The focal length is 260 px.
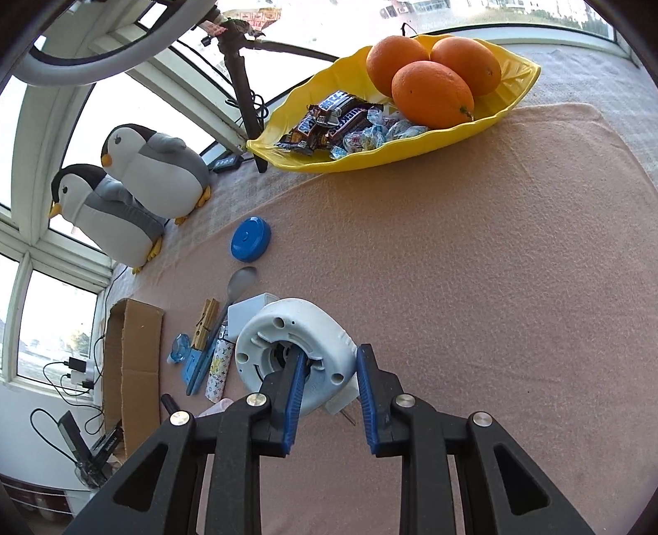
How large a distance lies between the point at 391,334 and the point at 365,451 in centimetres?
8.5

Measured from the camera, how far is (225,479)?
0.039 meters

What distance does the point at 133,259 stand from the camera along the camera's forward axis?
0.427 meters

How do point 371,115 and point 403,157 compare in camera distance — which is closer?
point 403,157

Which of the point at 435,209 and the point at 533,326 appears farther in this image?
the point at 435,209

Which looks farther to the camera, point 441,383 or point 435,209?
point 435,209

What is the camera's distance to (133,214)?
0.376 metres

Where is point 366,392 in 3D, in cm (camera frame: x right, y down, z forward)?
(1.3, 4.2, 7.9)

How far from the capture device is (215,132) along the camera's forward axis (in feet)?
1.084

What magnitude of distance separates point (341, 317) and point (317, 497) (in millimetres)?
151

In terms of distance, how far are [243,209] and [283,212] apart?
0.256 ft

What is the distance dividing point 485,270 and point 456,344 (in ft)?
0.174

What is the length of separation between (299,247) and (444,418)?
7.56 inches

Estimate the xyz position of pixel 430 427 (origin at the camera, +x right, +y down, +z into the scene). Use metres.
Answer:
(0.029, 0.045, 0.057)

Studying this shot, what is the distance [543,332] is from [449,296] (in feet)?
0.231

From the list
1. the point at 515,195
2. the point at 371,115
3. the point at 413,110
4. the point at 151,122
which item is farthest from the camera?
the point at 151,122

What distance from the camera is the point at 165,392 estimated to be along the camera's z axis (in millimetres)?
274

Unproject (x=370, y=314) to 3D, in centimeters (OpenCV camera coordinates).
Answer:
(2.9, 3.3, 17.7)

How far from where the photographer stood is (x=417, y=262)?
173 millimetres

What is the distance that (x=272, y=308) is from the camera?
11.3 cm

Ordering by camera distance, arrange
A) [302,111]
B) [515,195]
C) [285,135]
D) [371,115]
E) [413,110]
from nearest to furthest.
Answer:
[515,195], [413,110], [371,115], [285,135], [302,111]

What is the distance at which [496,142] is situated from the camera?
0.170 meters

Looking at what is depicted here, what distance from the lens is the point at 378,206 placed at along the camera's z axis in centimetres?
20.6
